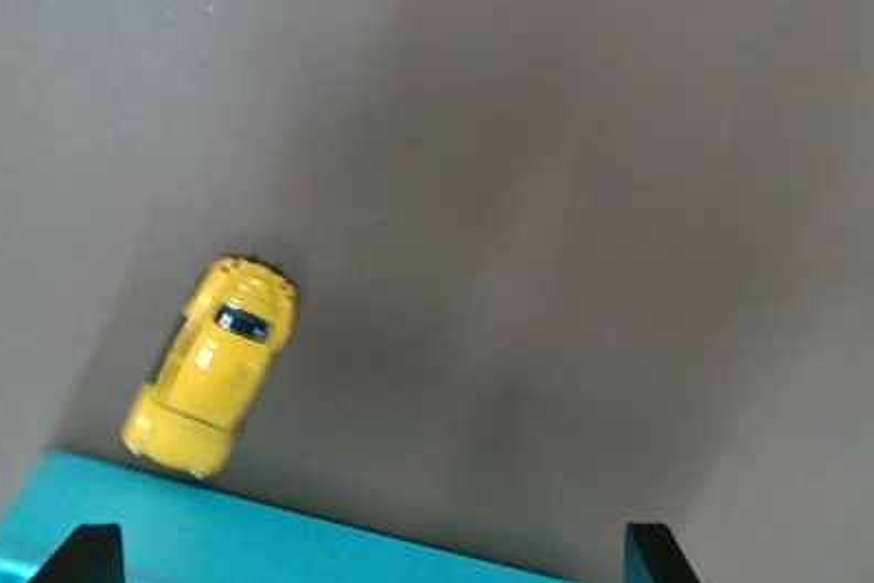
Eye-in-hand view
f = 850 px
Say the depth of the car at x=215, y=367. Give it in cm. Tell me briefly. Estimated at 37.6 cm.
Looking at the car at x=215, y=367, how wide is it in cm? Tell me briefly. Around 4.5 cm, I'd say.
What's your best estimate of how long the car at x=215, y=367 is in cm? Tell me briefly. Maybe 10.3 cm.
